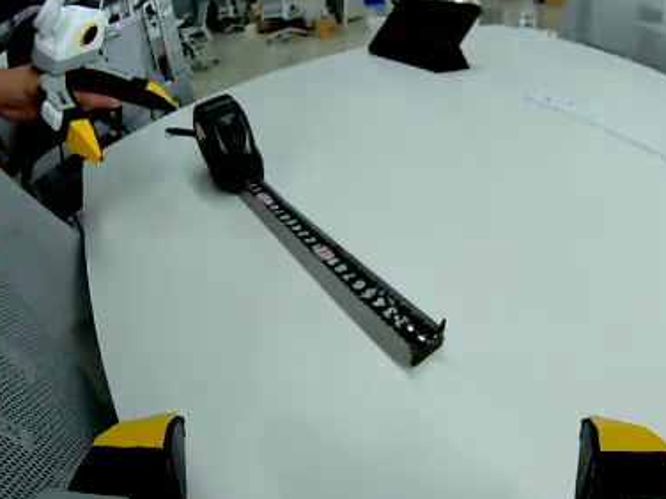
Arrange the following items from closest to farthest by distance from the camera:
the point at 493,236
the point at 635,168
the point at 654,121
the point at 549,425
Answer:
the point at 549,425 < the point at 493,236 < the point at 635,168 < the point at 654,121

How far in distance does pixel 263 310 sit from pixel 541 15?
545.3 centimetres

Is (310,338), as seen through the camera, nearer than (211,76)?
Yes

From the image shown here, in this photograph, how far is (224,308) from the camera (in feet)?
0.821

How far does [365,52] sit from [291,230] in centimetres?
55.2

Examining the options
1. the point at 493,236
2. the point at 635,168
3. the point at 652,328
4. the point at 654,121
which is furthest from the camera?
the point at 654,121

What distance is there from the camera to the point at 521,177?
309 millimetres

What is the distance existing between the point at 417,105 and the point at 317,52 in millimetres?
3375

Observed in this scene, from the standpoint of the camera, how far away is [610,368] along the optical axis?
0.169 metres

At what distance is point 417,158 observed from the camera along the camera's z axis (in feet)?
1.156

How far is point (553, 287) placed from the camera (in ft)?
0.717

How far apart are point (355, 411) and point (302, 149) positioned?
287mm

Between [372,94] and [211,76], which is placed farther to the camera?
[211,76]

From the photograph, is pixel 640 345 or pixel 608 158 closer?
pixel 640 345

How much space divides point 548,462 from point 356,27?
4646 mm

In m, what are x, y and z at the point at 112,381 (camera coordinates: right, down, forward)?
(-0.154, 0.090, 0.215)

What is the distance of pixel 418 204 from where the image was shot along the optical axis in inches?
11.81

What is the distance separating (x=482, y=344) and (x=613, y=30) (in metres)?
1.165

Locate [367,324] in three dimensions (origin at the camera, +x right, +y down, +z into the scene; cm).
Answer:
(2.0, 4.6, 22.4)

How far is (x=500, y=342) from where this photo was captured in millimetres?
199

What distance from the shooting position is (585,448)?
84 mm

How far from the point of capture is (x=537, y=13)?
3737 millimetres

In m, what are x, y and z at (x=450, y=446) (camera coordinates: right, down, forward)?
(0.055, 0.099, 0.161)
